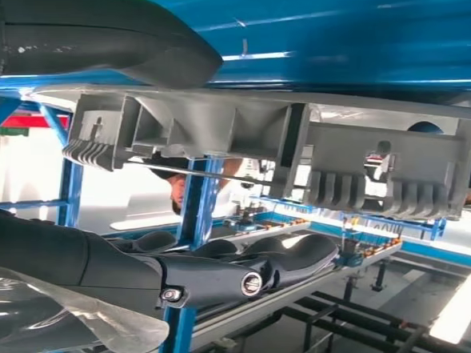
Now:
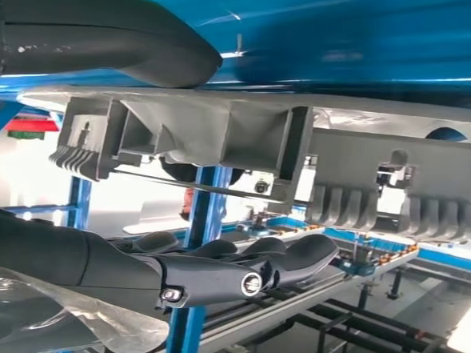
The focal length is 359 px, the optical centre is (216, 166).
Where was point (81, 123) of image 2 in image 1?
[92, 118]
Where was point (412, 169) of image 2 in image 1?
[394, 157]
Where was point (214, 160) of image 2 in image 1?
[221, 151]
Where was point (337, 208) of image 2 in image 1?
[332, 190]
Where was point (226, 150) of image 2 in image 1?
[232, 142]
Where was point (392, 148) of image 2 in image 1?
[378, 139]
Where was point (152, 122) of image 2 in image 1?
[164, 117]
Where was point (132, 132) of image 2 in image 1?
[144, 126]
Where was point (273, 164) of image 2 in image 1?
[275, 153]
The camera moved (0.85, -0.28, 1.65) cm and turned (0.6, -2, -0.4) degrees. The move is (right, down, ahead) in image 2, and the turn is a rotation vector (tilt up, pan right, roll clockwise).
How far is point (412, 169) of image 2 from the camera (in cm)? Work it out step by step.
Match in image 1: (394, 157)
Lens distortion: small
Without the rotation = (394, 157) rotated by (-0.6, 2, 0.4) degrees = (410, 162)
Disparity in y = 162 − 169 = -7 px, too small to triangulate
Estimated depth ≈ 12.3 cm
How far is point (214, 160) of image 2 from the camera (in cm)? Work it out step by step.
Match in image 1: (221, 151)
Lens distortion: small
Without the rotation = (221, 151) rotated by (-0.6, 2, 0.4) degrees = (234, 155)
Disparity in x = 234 − 214 = 20 px
Pixels from centre = 234 − 216 = 18 px
Depth = (focal length × move right − pixels from centre × move ahead) ÷ disparity = (359 × 0.85 − 18 × 1.65) ÷ 20 = (305.15 − 29.7) ÷ 20 = 275.45 ÷ 20 = 13.8 cm
